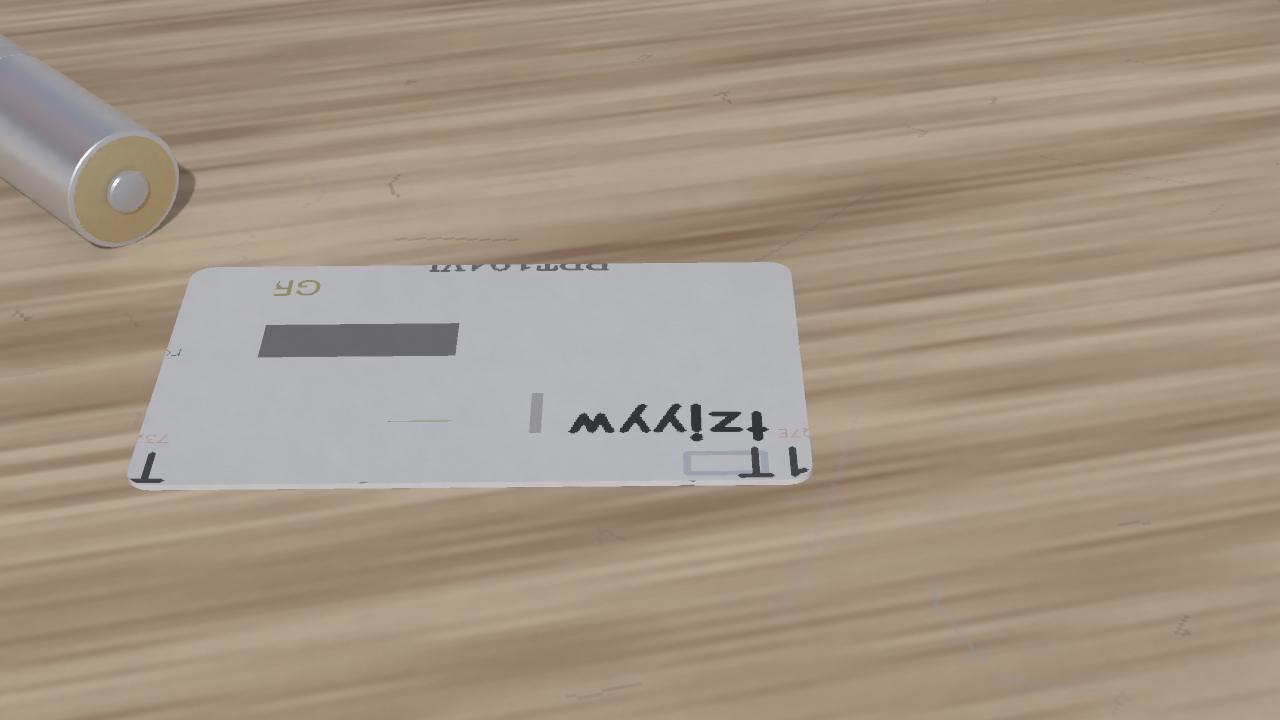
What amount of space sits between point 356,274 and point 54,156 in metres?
0.047

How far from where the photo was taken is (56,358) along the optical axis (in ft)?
1.028

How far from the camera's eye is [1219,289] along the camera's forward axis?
0.326m

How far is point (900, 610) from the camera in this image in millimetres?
265

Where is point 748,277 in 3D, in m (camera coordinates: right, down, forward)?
(0.015, -0.012, 0.328)

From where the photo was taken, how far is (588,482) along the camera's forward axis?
286mm

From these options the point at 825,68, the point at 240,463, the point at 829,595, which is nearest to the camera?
the point at 829,595

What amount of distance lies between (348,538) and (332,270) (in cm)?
6.4

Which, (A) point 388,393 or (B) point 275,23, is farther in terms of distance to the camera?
(B) point 275,23

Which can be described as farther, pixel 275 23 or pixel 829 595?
pixel 275 23

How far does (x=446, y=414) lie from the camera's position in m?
0.299

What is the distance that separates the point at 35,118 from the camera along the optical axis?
33.8cm

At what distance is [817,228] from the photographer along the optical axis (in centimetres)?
34.2

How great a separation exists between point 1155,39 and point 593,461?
0.158m

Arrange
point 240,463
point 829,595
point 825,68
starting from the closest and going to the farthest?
point 829,595, point 240,463, point 825,68

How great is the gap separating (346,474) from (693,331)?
0.055 m

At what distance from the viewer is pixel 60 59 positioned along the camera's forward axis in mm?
394

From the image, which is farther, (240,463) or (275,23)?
(275,23)

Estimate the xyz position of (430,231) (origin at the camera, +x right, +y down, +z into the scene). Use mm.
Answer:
(-31, -19, 342)

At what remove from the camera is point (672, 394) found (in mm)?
303

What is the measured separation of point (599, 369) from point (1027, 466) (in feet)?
0.192

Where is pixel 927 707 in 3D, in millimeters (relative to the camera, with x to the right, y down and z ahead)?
(31, 38, 251)

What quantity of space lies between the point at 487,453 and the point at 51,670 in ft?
0.203
